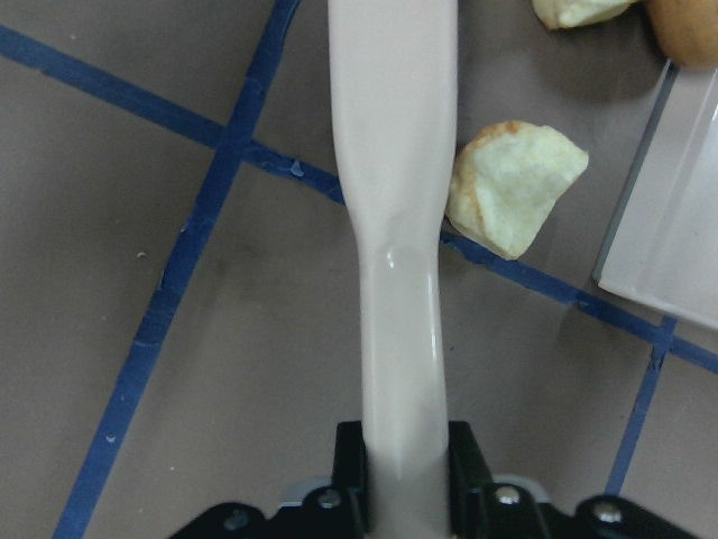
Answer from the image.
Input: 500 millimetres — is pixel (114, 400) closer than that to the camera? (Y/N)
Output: Y
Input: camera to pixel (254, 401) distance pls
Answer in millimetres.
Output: 209
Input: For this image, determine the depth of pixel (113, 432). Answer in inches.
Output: 7.6
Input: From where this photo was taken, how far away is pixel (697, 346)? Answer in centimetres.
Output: 28.0
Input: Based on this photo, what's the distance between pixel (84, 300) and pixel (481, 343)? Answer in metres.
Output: 0.165
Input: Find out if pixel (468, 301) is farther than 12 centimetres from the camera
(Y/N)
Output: Y
